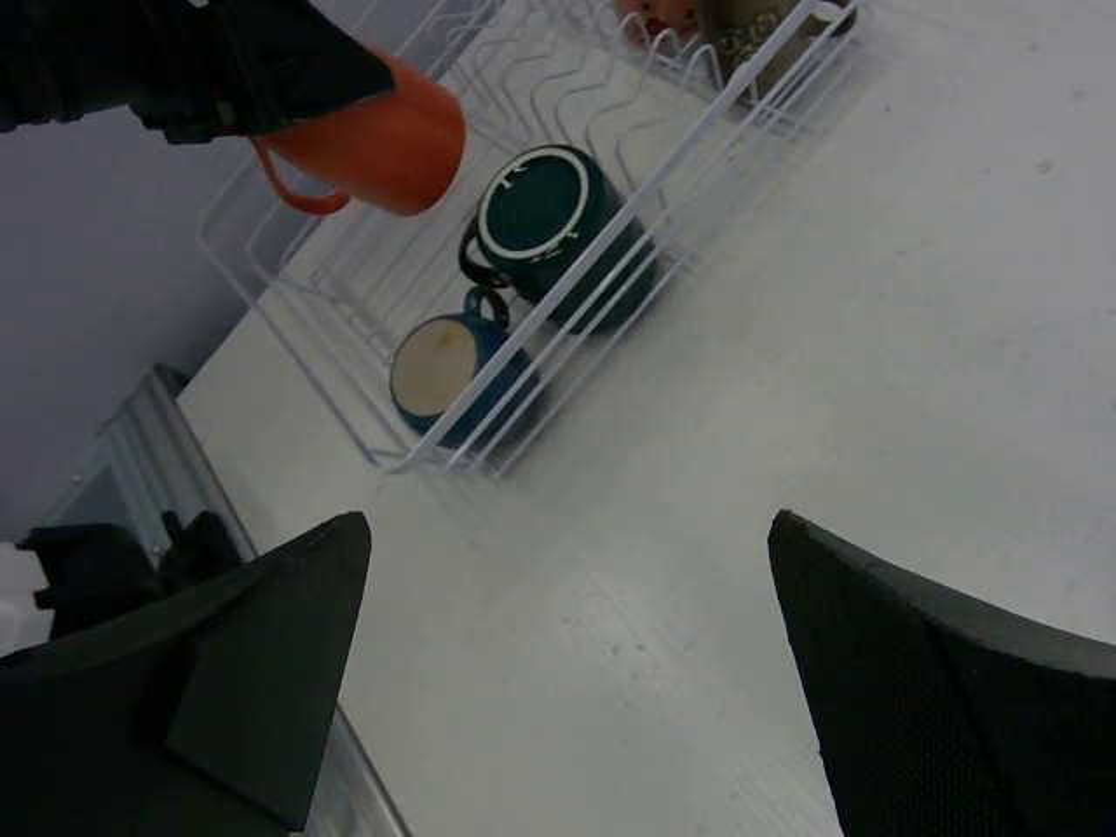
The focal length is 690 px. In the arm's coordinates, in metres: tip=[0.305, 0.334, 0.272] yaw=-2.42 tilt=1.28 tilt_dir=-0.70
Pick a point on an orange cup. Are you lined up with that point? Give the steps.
Orange cup: pixel (389, 149)
Spot straight below the gripper: (781, 616)
Gap right in the picture ≈ -0.148 m
Gap up in the picture ≈ 0.231 m
Picture right, in the arm's axes = (cos(yaw), sin(yaw)) = (cos(-2.42), sin(-2.42)) = (-0.751, -0.661)
Picture up, in the arm's axes = (-sin(yaw), cos(yaw)) = (0.661, -0.751)
Move = gap right × picture right + gap up × picture up = -0.148 × (-0.751, -0.661) + 0.231 × (0.661, -0.751) = (0.264, -0.076) m
New position = tip + move = (0.305, 0.334) + (0.264, -0.076) = (0.569, 0.258) m
Length of the move = √(0.264² + (-0.076)²) = 0.275 m
Lined up (within 0.02 m)? 0.275 ≥ 0.02, so no
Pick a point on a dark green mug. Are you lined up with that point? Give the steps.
Dark green mug: pixel (551, 199)
Spot straight below the gripper: (781, 616)
Gap right in the picture ≈ -0.080 m
Gap up in the picture ≈ 0.216 m
Picture right, in the arm's axes = (cos(yaw), sin(yaw)) = (cos(-2.42), sin(-2.42)) = (-0.751, -0.661)
Picture up, in the arm's axes = (-sin(yaw), cos(yaw)) = (0.661, -0.751)
Move = gap right × picture right + gap up × picture up = -0.080 × (-0.751, -0.661) + 0.216 × (0.661, -0.751) = (0.203, -0.109) m
New position = tip + move = (0.305, 0.334) + (0.203, -0.109) = (0.508, 0.225) m
Length of the move = √(0.203² + (-0.109)²) = 0.230 m
Lined up (within 0.02 m)? 0.230 ≥ 0.02, so no
